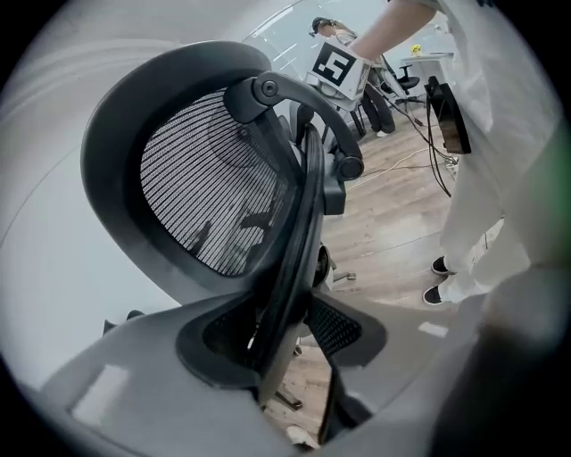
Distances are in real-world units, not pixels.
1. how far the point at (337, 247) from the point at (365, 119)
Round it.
2.17 metres
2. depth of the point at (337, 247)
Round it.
1.16 metres
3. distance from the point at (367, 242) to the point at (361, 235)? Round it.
0.09 metres
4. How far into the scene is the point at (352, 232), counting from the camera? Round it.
1.12 metres
